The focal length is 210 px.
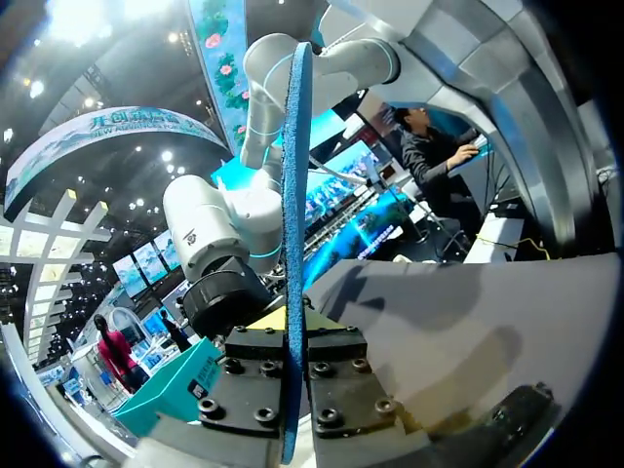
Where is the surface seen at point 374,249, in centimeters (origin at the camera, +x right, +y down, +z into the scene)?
(87.9, 19.8, 249.9)

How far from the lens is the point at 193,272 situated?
22.2 centimetres

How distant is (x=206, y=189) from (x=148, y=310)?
22.231ft

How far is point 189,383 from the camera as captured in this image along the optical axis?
33.9cm

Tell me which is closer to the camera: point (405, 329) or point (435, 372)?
point (435, 372)

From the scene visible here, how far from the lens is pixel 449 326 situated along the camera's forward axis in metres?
0.208

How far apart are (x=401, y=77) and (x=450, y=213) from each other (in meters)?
1.116

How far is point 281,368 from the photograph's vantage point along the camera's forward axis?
6.5 cm

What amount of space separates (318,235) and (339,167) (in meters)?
0.875

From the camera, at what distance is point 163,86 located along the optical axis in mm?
2665

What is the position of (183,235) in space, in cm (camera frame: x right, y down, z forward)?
(-15.4, 0.3, 23.1)

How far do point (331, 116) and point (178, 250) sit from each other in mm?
2851

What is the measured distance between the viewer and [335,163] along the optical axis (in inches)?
95.05

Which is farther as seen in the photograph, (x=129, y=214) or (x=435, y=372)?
(x=129, y=214)

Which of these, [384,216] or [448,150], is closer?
[448,150]

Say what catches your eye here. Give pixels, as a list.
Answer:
- insole (295,235)

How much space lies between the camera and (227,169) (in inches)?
85.69

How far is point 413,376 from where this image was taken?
181 millimetres
